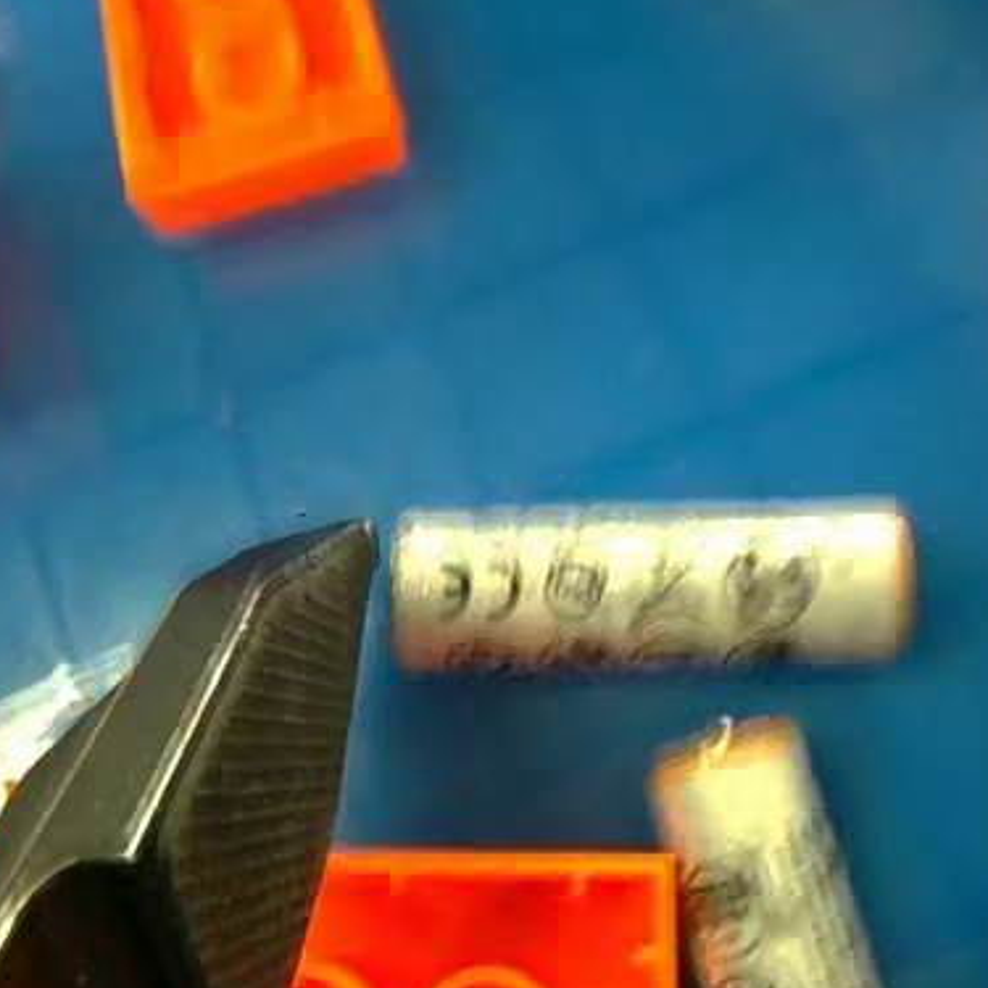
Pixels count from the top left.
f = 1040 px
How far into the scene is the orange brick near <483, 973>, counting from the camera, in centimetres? Somewhere near 9.0 centimetres.
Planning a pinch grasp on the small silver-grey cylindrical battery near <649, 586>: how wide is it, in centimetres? I'd estimate 1.6 centimetres.
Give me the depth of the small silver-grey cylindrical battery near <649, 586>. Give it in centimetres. The depth is 10.3 centimetres.
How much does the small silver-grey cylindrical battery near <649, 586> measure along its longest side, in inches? Looks like 2.0 inches.
